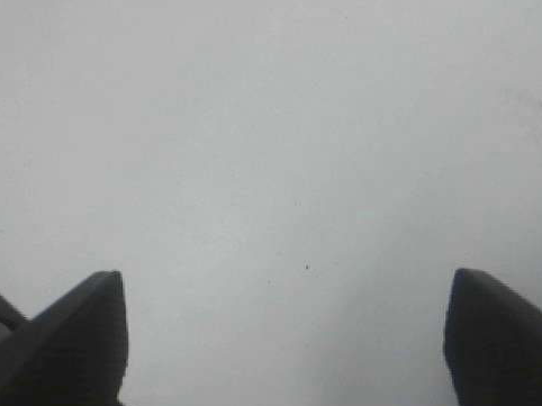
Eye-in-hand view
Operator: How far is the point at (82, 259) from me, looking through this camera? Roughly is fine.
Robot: Close to 288 mm.
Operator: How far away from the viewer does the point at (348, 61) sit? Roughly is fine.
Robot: The point at (348, 61) sits about 284 mm away.
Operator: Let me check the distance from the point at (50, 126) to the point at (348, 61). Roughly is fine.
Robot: Roughly 164 mm.
